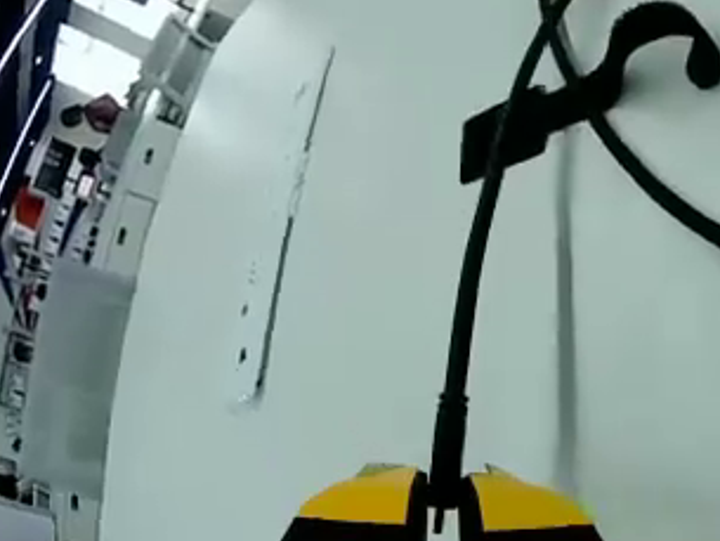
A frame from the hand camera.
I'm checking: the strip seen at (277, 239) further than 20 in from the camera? no
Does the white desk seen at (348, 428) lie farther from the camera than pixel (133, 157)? no
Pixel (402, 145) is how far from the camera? 260 mm
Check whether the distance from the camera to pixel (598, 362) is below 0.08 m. no
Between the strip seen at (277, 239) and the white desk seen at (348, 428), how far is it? 165 mm
